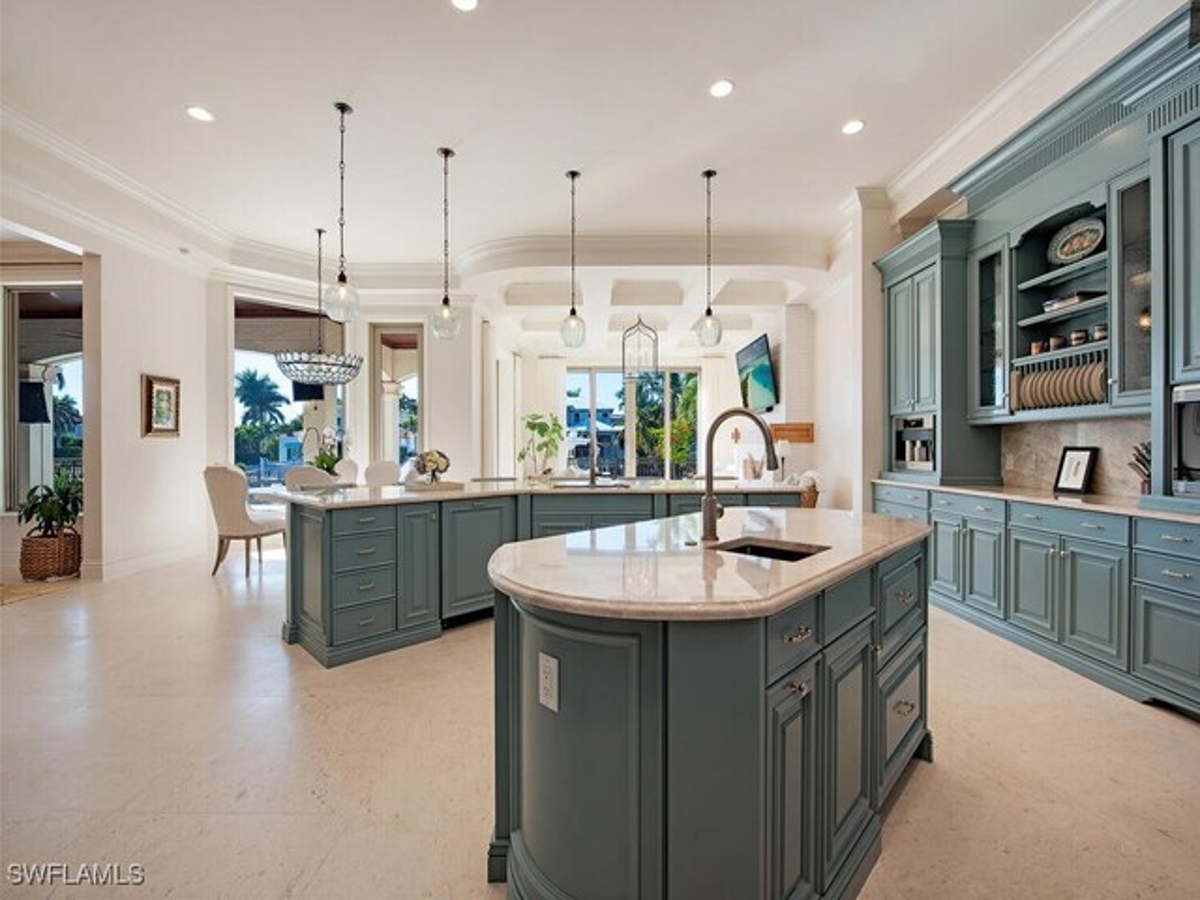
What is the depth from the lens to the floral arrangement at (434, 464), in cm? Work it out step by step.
Opposite edges: (413, 465), (450, 465)
True span parallel to the image plane: about 26.6 cm
Span in pixels = 450 - 413 = 37 px
Focal length: about 570 px
Depth = focal length * true span / span in pixels = 570 * 26.6 / 37 = 409.8 cm
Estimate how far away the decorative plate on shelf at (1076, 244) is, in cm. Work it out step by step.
Opposite edges: (1046, 255), (1104, 226)
True span parallel to the image plane: about 38.1 cm
Span in pixels = sqrt((1104 - 1046)^2 + (255 - 226)^2) = 65 px
Depth = focal length * true span / span in pixels = 570 * 38.1 / 65 = 334.1 cm
